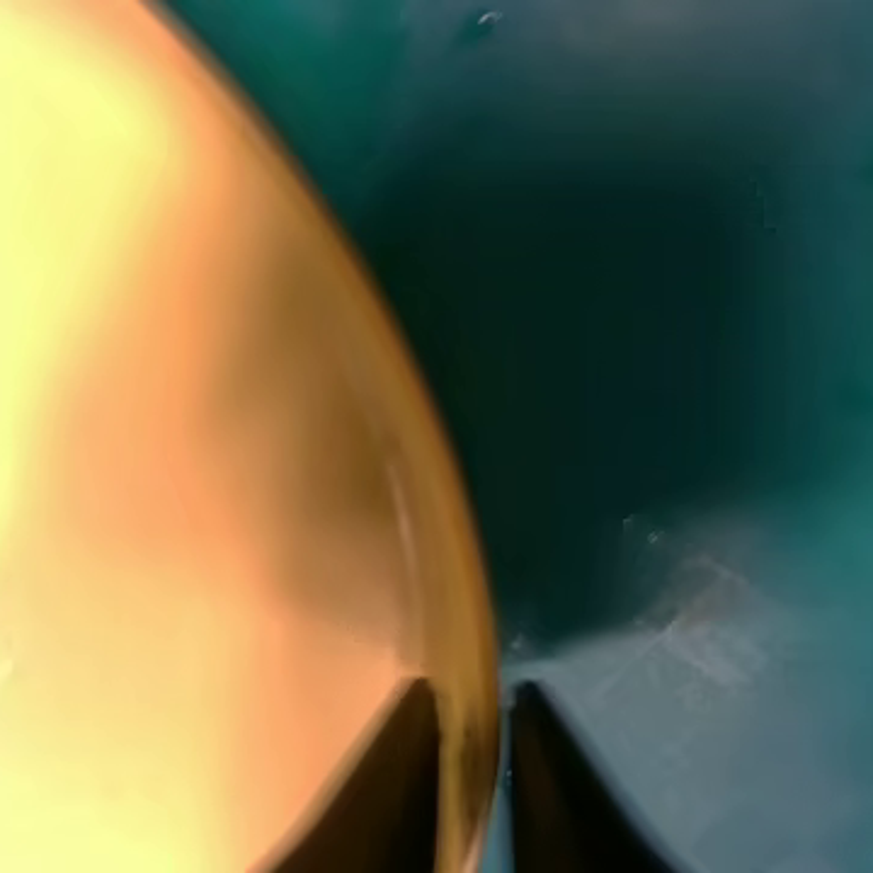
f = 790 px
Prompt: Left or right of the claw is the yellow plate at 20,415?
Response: Left.

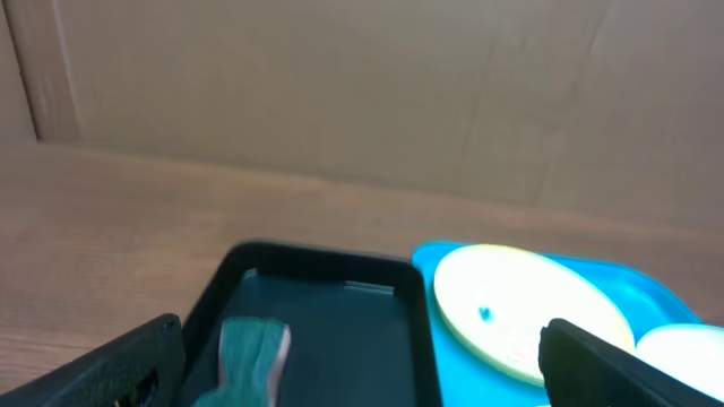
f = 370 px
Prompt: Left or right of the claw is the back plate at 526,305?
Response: Right.

